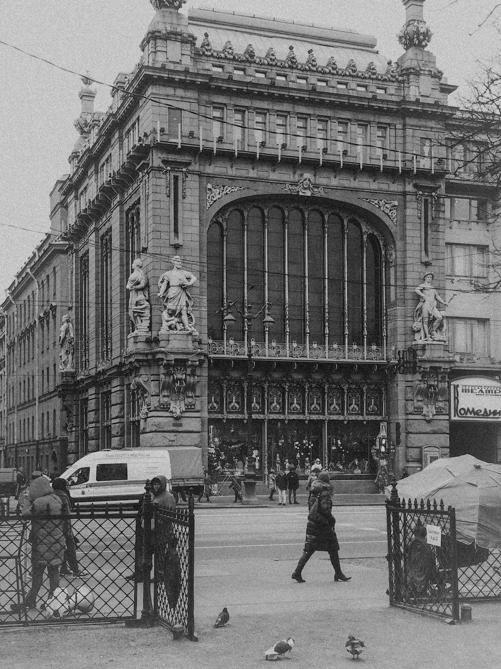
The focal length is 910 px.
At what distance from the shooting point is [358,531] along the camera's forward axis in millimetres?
24656

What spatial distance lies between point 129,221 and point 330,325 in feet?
40.5

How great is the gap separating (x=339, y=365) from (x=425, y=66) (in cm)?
1695

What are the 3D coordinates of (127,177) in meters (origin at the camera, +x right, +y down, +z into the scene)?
(-6.49, -8.24, 48.03)

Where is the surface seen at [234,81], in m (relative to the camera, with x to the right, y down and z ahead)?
(-0.81, -12.58, 45.44)

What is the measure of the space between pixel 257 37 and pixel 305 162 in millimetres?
9771

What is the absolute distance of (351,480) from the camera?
47.3 metres

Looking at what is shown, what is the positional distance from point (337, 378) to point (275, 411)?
391 cm

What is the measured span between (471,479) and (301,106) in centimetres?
3717

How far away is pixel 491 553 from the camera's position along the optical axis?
12.7m

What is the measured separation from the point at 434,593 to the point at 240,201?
118 feet

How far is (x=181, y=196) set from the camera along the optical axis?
44.1 metres

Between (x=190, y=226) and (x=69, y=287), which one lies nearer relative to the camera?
(x=190, y=226)

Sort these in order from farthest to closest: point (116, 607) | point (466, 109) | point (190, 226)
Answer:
1. point (190, 226)
2. point (466, 109)
3. point (116, 607)

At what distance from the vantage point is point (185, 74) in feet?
145

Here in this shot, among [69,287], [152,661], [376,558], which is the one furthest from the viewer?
[69,287]

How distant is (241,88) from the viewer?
4566 cm

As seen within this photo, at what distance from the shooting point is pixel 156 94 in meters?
44.2

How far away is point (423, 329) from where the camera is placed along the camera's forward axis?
1873 inches

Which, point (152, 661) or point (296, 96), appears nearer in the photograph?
point (152, 661)

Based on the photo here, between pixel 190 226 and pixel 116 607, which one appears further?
pixel 190 226

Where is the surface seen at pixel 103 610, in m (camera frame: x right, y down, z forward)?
(-2.01, 3.77, 12.47)

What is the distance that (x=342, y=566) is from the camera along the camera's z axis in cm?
1767
